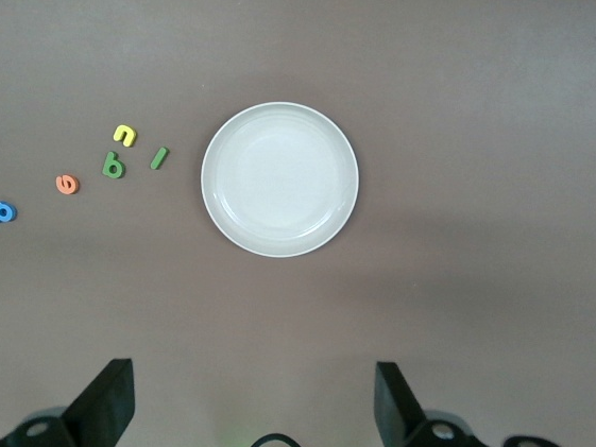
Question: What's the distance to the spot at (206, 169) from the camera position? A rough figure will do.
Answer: 20 inches

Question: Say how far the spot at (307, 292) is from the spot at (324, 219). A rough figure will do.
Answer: 4 inches

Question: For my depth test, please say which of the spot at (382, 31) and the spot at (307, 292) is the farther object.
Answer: The spot at (307, 292)

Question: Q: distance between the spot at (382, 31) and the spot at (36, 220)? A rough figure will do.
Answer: 20 inches

